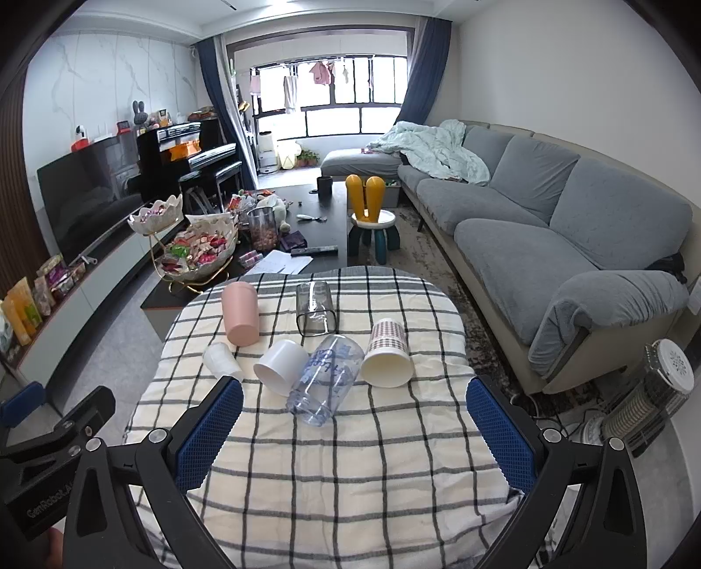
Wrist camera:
Q: The patterned paper cup at pixel (387, 354) or the grey sofa at pixel (547, 219), farther from camera?
A: It would be the grey sofa.
Q: Tell me the distance from the camera to the pink cup at pixel (240, 313). Measure in cm.
A: Maybe 43.1 cm.
Q: Let me know the depth of the checked cloth at pixel (350, 459). Measure in cm.
A: 29.7 cm, roughly.
